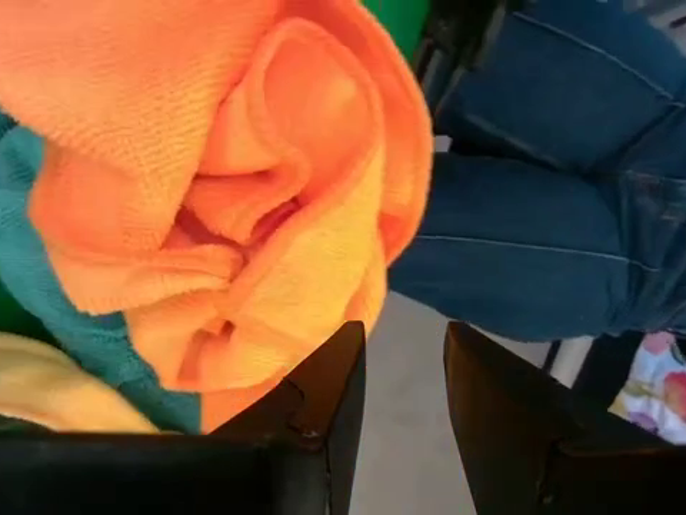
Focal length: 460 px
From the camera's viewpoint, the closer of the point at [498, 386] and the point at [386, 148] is the point at [498, 386].
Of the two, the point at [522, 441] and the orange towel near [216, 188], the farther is the orange towel near [216, 188].
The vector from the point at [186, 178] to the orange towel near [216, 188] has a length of 1.2 cm.
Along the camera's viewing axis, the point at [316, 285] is 14.5 cm out.
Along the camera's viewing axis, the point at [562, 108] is 50.7 cm out.
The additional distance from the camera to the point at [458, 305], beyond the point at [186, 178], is 41.2 cm.
